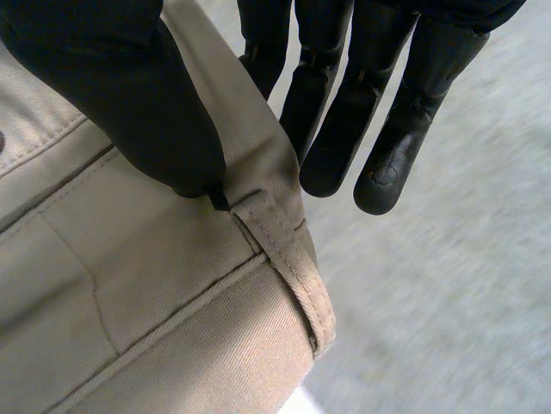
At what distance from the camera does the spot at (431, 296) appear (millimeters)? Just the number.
545

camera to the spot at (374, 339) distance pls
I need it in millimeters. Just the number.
574

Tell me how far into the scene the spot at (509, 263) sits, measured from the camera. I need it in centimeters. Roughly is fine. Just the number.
51

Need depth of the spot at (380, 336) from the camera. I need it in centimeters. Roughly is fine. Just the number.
57

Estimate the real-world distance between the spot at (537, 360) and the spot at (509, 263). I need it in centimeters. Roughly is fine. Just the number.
14

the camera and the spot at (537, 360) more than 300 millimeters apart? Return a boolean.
True

